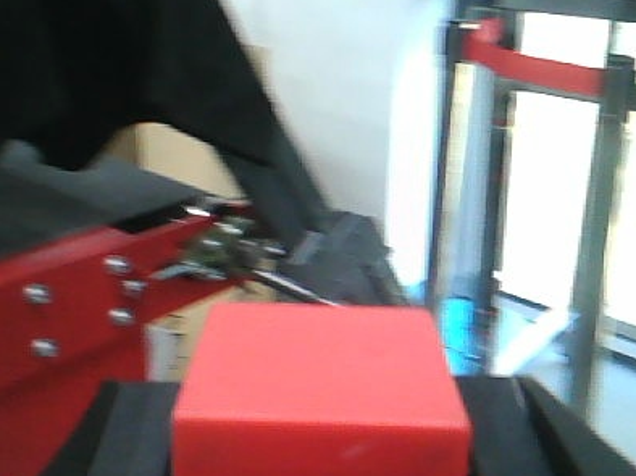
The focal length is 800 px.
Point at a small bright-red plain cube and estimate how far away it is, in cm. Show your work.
Position in the image: (318, 449)
Edges: (173, 464), (468, 464)
Size in pixels = 468 - 173 = 295 px
Physical size: about 3.1 cm
Depth = focal length * physical size / size in pixels = 800 * 3.1 / 295 = 8.4 cm
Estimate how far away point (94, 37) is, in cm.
72.4
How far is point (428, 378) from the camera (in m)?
0.09
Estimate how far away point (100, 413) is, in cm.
9.8
